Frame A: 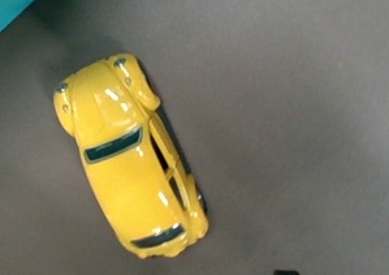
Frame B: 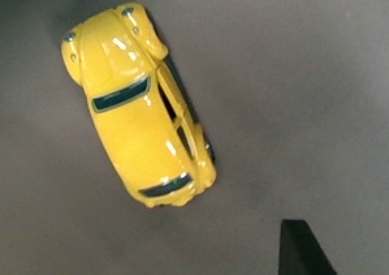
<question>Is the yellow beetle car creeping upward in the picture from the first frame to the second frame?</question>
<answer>yes</answer>
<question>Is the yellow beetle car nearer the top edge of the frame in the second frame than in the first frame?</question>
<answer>yes</answer>
